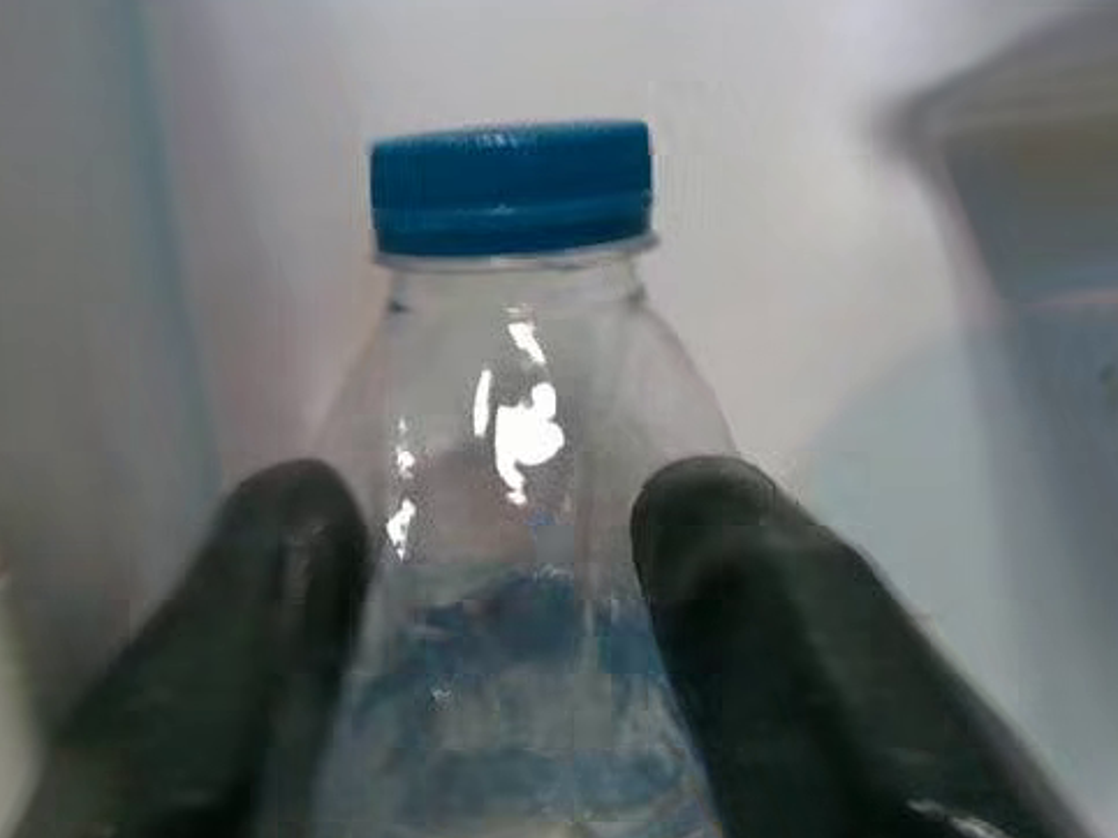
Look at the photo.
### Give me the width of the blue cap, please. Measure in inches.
0.5 inches

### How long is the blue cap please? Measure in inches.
1.2 inches

